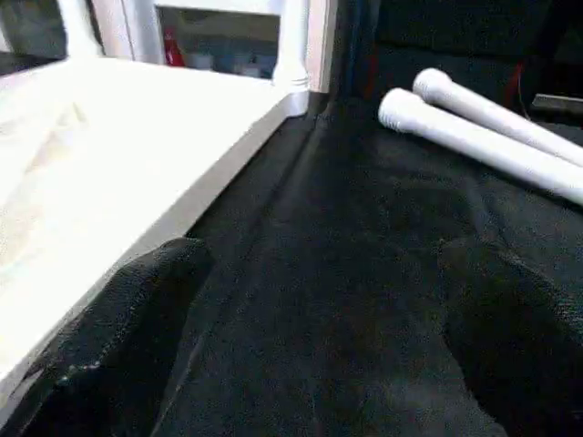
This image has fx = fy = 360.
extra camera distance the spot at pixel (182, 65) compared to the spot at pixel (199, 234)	48.0 centimeters
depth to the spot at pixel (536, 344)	6.7 centimeters
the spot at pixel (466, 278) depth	8.6 centimeters
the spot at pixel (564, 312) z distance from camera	6.4 centimeters
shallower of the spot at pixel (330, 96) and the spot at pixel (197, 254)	the spot at pixel (197, 254)
